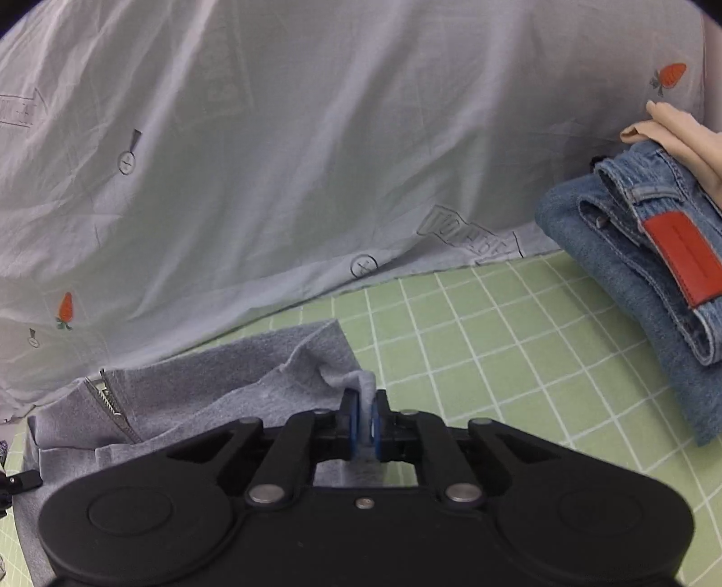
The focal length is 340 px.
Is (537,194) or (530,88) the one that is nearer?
(530,88)

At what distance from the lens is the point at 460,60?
0.217 meters

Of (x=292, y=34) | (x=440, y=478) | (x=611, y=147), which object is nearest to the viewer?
(x=440, y=478)

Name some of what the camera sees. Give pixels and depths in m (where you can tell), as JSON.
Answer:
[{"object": "tan garment", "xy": [677, 136]}, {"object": "bed", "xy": [474, 343], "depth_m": 0.269}, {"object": "zip", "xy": [111, 400]}]

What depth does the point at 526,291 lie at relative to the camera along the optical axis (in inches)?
11.49

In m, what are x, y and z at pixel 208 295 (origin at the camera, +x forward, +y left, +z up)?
(0.391, 0.202, 0.024)

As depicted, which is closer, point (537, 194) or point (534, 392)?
point (534, 392)

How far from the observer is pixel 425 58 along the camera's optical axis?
0.728 feet

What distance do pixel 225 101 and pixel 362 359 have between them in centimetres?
27.8

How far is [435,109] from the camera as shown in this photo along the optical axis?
0.252 metres

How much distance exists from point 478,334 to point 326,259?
18.8cm

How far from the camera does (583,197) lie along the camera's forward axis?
8.33 inches

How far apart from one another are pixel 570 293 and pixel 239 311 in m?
0.361

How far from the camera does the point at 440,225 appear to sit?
340 millimetres

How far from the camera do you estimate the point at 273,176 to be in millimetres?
311

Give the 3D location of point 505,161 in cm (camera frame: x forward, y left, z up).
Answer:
(28.0, -13.1, 14.6)

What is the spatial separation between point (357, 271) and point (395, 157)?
0.132m

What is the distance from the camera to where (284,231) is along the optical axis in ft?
1.141
